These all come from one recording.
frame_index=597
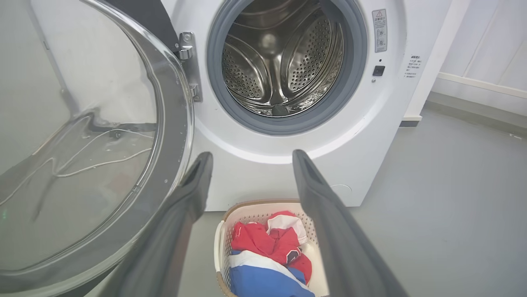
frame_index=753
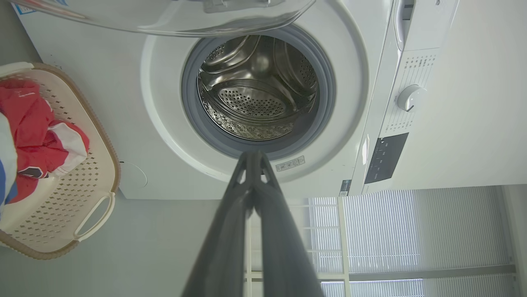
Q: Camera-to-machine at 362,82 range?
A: around 42.0 cm
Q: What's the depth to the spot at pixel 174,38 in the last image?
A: around 39.3 cm
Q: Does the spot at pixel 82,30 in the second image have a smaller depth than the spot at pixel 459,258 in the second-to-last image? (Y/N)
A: Y
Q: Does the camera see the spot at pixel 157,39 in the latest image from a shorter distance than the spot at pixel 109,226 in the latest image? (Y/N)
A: Y
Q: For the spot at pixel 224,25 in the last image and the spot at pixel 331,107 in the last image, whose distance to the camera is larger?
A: the spot at pixel 331,107 in the last image
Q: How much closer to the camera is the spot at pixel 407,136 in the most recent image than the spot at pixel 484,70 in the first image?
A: 86.6 cm
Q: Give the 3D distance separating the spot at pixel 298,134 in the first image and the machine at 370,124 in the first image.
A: around 17.9 cm
